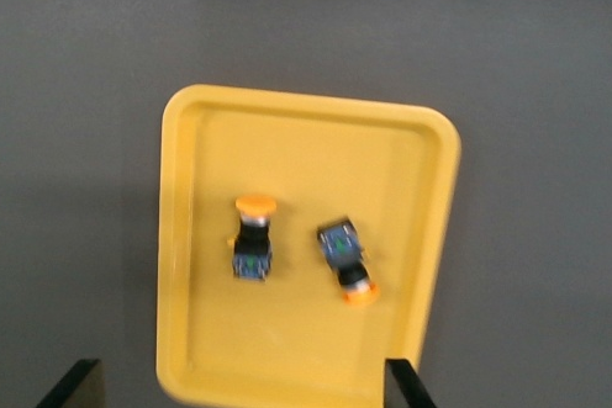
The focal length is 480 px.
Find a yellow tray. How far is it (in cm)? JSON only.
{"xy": [275, 348], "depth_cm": 51.6}
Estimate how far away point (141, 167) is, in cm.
48.6
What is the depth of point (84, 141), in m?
0.487
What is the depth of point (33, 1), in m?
0.457
